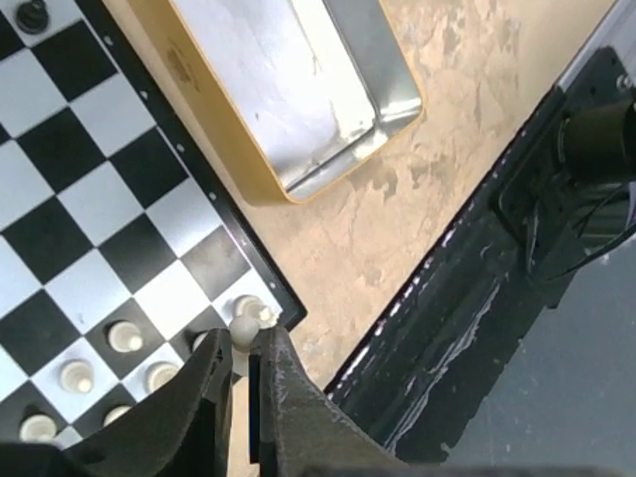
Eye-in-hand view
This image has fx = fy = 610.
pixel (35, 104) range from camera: 28 centimeters
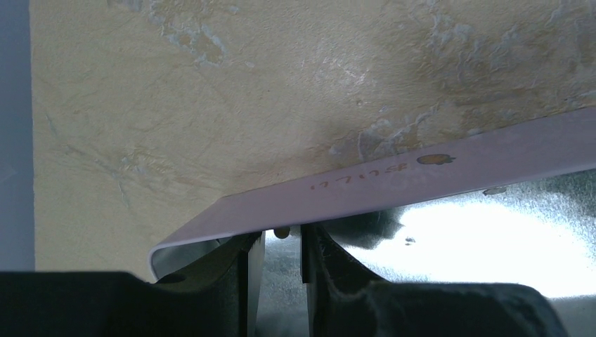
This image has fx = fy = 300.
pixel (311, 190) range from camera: 12 centimeters
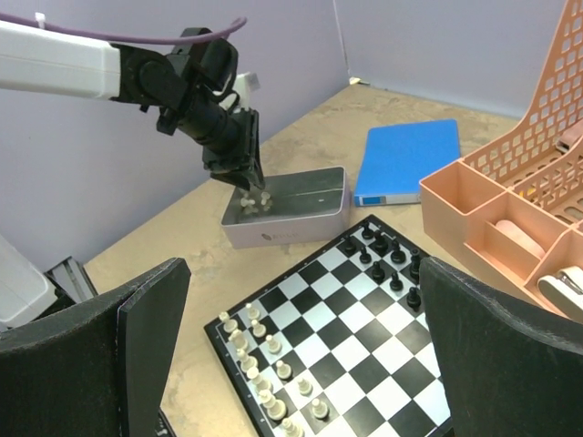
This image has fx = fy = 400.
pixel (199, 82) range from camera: 48 centimeters
